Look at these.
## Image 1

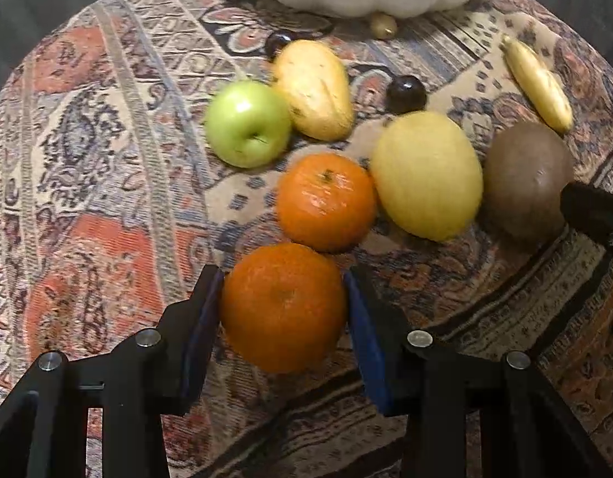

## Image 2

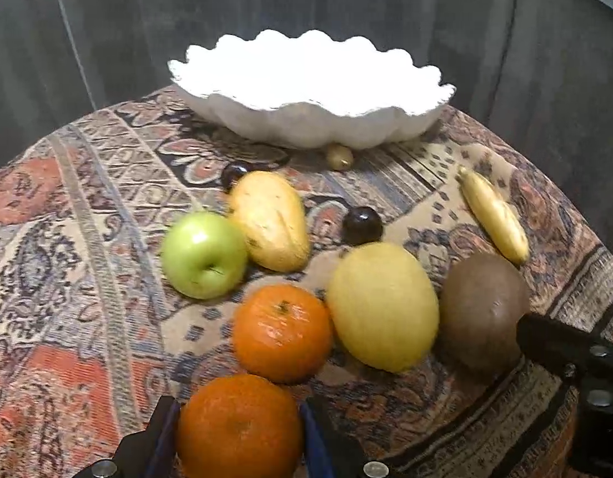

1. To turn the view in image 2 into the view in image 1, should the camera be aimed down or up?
Down.
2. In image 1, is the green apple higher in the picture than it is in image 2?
Yes.
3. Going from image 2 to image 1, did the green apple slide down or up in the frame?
Up.
